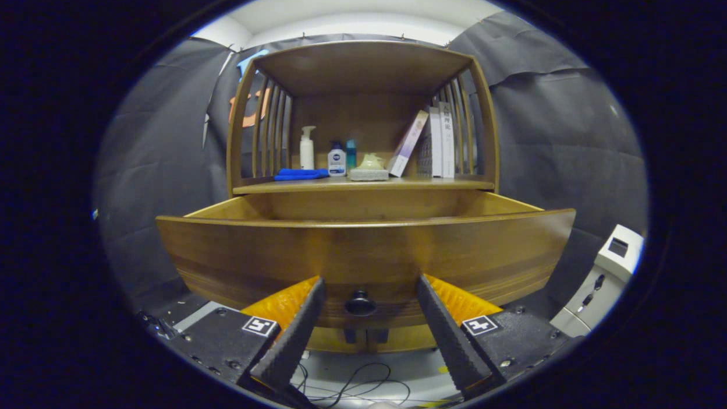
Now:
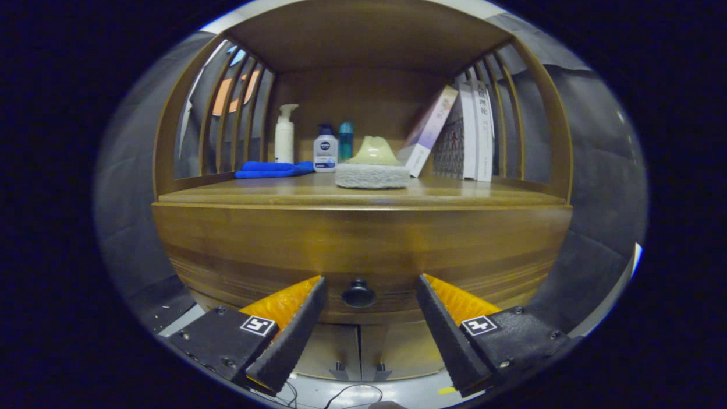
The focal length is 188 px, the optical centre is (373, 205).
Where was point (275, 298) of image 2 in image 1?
on the gripper
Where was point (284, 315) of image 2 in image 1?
on the gripper
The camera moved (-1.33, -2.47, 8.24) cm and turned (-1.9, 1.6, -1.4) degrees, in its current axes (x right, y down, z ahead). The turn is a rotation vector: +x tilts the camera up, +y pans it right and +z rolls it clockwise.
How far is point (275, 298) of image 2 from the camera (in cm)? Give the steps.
Same point in image 1: it moves with the camera, so can't triangulate
Depth ≈ 9.3 cm
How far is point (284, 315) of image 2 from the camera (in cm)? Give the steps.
Same point in image 1: it moves with the camera, so can't triangulate
Depth ≈ 8.0 cm
